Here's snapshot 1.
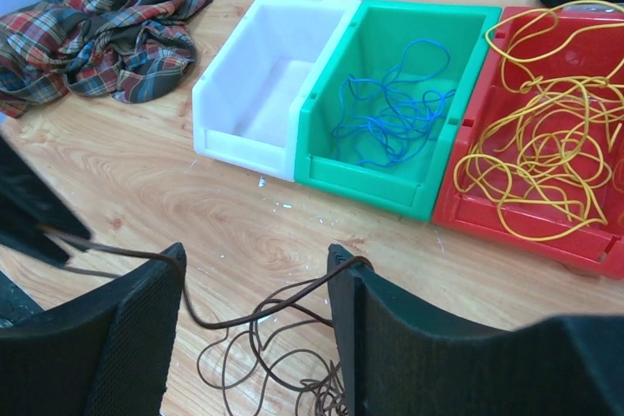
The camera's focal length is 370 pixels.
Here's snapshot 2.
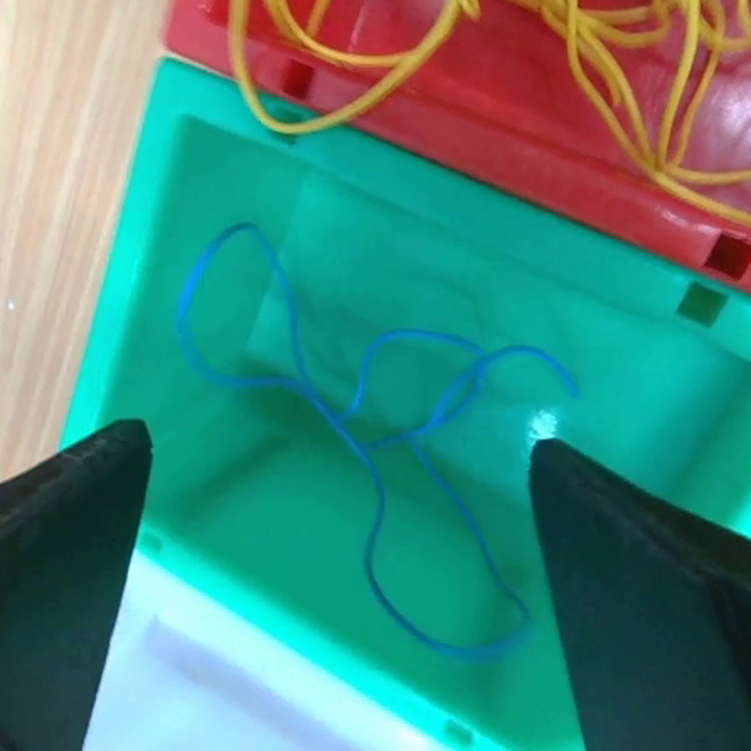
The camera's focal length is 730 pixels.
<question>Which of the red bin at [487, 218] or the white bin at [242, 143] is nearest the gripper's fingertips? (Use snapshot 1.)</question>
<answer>the red bin</answer>
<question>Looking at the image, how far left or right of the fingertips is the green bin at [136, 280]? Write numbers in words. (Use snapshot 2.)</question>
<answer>five centimetres to the left</answer>
